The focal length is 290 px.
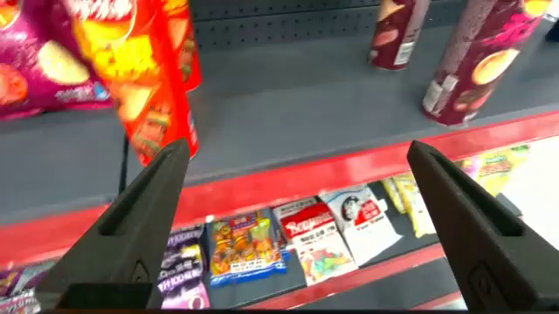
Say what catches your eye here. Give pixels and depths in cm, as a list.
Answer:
- red can (152, 78): 24.2 cm
- maroon can (472, 61): 31.2 cm
- shelf (289, 105): 38.8 cm

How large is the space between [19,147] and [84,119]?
0.071 meters

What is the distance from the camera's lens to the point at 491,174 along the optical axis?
723 millimetres

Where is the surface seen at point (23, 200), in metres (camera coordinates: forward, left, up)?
(0.268, 0.238, -0.037)

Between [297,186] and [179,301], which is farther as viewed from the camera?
[179,301]

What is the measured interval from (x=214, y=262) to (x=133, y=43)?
1.616 feet

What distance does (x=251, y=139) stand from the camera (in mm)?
335

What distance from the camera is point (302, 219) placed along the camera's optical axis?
2.202 feet

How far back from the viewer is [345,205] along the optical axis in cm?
70.1

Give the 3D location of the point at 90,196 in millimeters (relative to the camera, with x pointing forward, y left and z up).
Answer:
(270, 177, -34)

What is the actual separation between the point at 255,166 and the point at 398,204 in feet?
1.866

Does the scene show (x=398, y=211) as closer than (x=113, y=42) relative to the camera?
No

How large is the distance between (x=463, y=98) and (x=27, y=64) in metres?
0.504

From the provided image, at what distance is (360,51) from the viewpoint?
0.511 m

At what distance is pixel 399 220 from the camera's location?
2.397ft

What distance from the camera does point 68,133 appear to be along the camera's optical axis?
34.3cm

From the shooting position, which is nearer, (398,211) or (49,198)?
(49,198)

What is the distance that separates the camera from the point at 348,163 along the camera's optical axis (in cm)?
32.6
